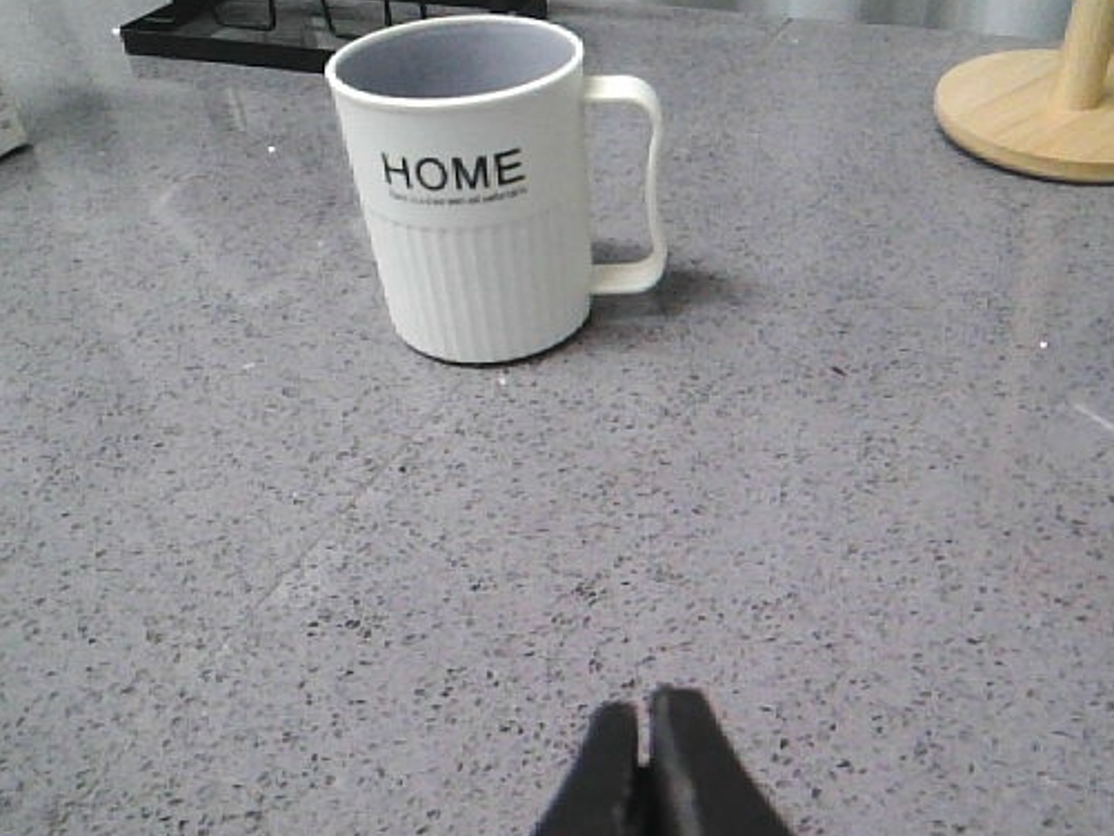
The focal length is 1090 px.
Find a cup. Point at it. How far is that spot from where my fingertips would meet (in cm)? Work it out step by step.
Where the fingertips would meet: at (654, 777), depth ≈ 11.7 cm
Cup: at (456, 105), depth ≈ 31.4 cm
Ahead = object depth − fingertip depth = 31.4 − 11.7 = 19.7 cm
Right of the fingertips ≈ -5.6 cm
Down from the fingertips ≈ -14.0 cm
Distance = √(ahead² + right² + down²) = √(19.7² + (-5.6)² + (-14.0)²) = 24.8 cm
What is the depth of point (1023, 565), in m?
0.296
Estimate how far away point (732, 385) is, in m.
0.368
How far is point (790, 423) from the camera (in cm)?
35.0
